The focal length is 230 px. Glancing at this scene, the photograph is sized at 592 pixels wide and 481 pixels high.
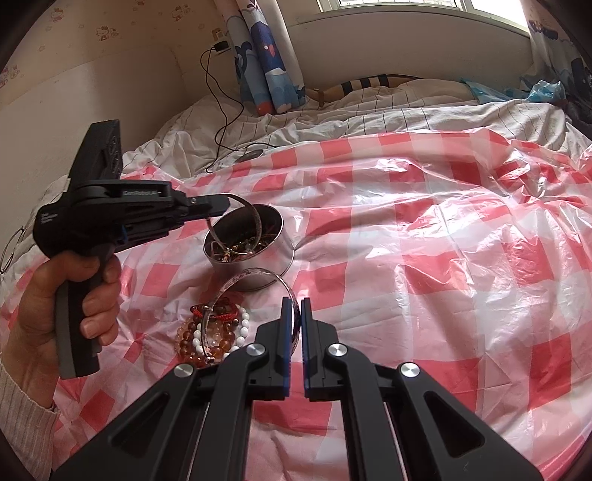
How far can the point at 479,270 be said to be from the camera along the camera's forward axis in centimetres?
15.2

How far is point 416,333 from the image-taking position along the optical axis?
13.8cm

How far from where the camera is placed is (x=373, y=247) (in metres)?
0.227

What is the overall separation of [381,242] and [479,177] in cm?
24.4

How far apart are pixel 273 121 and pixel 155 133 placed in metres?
0.547

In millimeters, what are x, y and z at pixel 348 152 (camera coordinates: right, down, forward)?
(97, -163, 398)

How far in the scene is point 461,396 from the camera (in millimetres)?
98

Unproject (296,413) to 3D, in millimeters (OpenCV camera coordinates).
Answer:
(0, 122, 130)

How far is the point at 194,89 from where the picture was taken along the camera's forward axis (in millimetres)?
904

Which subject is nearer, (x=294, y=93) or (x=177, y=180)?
(x=177, y=180)

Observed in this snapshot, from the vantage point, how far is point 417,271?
0.173 m

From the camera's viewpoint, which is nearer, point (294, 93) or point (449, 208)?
point (449, 208)

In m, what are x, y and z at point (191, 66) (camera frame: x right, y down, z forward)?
(-0.525, -0.886, 0.827)

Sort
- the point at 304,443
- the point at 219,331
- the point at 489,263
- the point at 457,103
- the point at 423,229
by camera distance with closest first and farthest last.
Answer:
the point at 304,443 < the point at 489,263 < the point at 219,331 < the point at 423,229 < the point at 457,103

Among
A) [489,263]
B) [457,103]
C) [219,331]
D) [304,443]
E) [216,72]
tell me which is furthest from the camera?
[216,72]

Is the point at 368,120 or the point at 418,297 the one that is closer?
the point at 418,297

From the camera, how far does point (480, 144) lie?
0.918 ft

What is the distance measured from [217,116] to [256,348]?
83.8 centimetres

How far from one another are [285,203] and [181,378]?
303mm

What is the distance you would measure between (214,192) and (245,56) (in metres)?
0.546

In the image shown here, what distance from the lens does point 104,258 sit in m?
0.133

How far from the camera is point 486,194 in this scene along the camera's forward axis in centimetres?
25.0

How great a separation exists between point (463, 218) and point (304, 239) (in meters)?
0.203
